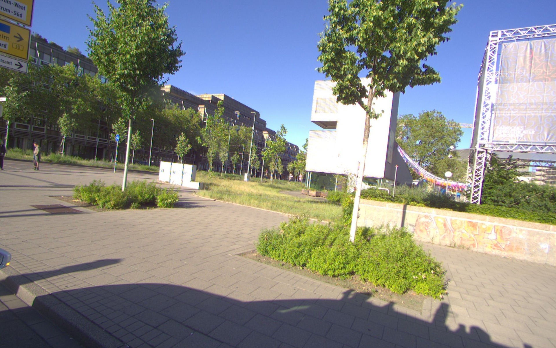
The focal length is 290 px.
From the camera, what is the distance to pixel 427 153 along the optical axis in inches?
2681

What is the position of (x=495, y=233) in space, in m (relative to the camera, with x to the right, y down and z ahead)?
(5.50, 1.27, 7.26)

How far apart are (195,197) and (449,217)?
30.6 ft

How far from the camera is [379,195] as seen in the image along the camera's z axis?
34.4 ft

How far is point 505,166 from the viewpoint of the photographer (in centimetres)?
1438

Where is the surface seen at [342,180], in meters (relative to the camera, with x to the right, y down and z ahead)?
(5.66, -0.11, 25.55)

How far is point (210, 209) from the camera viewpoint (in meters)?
9.25

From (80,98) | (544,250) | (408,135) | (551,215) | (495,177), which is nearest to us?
(544,250)

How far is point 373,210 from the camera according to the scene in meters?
8.74

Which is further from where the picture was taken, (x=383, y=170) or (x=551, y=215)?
(x=383, y=170)

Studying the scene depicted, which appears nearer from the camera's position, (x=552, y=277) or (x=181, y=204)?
(x=552, y=277)

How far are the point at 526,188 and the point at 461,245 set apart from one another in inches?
308

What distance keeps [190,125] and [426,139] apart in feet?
197

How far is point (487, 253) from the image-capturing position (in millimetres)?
7301

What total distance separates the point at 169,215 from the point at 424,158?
229ft

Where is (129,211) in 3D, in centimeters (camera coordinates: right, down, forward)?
(-396, 75, 754)

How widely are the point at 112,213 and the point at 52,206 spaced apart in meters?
1.55

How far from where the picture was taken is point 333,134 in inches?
1355

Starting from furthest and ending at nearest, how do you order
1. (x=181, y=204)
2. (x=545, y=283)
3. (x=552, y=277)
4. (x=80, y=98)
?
(x=80, y=98) → (x=181, y=204) → (x=552, y=277) → (x=545, y=283)

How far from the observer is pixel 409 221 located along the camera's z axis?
8.24m

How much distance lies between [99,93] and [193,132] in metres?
27.1

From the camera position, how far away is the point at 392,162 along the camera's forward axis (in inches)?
1403
